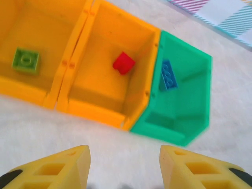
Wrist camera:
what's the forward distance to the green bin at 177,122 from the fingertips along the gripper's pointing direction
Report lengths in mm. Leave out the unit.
193
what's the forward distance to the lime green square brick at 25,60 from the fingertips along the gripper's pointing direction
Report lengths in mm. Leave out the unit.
164
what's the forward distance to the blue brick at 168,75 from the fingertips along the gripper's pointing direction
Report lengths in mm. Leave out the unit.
242
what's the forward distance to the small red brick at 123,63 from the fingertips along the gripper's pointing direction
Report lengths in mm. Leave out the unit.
211
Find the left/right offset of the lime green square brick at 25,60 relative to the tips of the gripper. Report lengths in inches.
5.9 left
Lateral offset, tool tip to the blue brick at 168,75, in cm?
9.4 right
